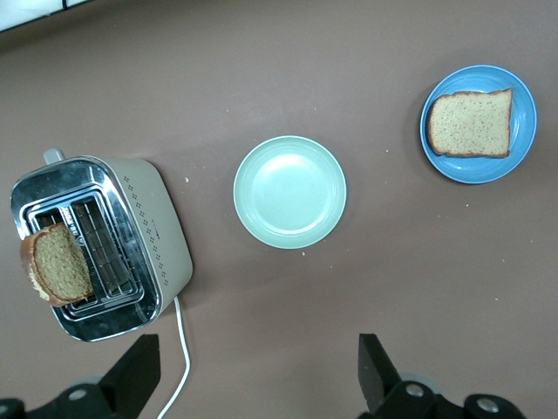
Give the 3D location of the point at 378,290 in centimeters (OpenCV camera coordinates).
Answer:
(18.4, 14.6, 63.9)

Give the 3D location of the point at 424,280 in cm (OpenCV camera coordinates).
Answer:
(26.8, 12.7, 63.5)

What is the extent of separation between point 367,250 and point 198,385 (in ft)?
1.406

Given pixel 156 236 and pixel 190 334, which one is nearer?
pixel 156 236

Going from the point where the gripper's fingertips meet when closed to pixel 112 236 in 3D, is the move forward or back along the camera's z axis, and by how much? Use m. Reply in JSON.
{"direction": "forward", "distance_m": 0.281}

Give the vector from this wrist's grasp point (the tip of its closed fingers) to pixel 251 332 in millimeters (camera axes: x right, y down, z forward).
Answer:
(-49, 168, 491)

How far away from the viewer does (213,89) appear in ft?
1.954

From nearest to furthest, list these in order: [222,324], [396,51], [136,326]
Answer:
[136,326]
[396,51]
[222,324]

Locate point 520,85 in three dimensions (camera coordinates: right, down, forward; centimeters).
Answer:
(40.4, -21.7, 56.8)

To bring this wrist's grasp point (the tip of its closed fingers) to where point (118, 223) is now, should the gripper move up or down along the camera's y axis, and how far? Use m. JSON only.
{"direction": "up", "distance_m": 0.049}

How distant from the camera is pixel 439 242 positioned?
0.625 m

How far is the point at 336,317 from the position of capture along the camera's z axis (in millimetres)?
648

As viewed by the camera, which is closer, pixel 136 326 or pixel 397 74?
pixel 136 326

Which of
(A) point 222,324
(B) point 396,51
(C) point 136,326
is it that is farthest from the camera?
(A) point 222,324

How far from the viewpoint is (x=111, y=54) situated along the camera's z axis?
591 millimetres

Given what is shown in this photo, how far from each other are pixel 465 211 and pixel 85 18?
2.486ft

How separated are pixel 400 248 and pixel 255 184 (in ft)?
0.965

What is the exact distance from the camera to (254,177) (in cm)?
60.4

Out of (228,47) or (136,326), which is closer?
(136,326)

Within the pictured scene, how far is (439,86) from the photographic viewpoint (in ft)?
1.879

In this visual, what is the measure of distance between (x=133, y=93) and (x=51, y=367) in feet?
1.852

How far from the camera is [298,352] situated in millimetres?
659

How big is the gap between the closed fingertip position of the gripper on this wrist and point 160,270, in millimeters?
359

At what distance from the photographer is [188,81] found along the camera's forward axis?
59.5cm

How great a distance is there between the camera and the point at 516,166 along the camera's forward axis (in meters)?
0.603

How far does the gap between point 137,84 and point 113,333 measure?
418 millimetres

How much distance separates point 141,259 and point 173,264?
0.087 meters
